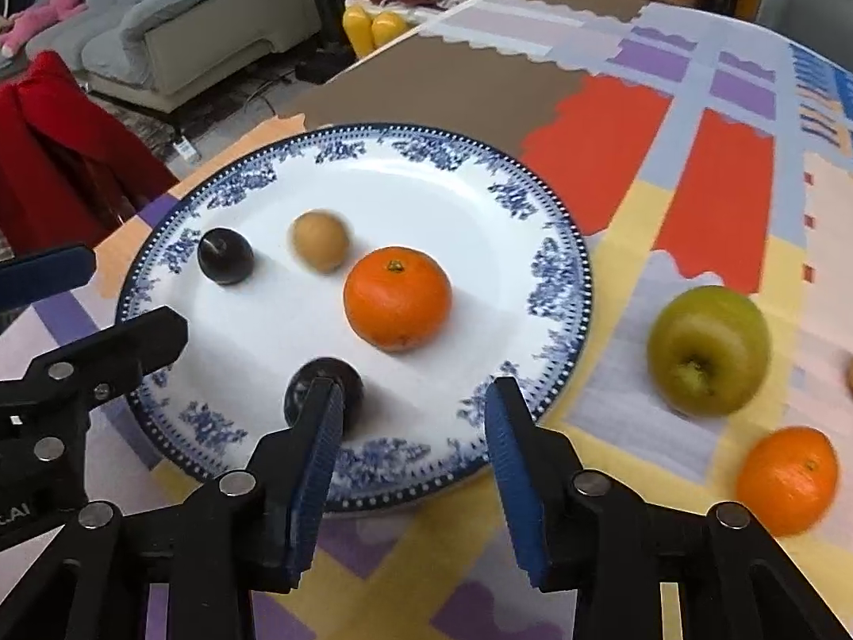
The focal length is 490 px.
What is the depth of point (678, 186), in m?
0.249
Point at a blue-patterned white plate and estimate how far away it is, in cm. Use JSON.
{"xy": [438, 191], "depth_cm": 25.2}
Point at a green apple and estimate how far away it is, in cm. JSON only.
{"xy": [712, 338], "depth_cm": 13.9}
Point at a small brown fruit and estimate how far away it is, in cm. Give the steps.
Position in the image: (319, 234)
Edge pixels: (300, 257), (343, 221)
Span in pixels = sqrt((343 - 300)^2 + (257 - 221)^2) = 56 px
Actual span: about 2.5 cm
Distance = focal length * actual span / span in pixels = 490 * 2.5 / 56 = 21.9 cm
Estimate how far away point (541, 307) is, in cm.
19.2
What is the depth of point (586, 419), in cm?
16.7
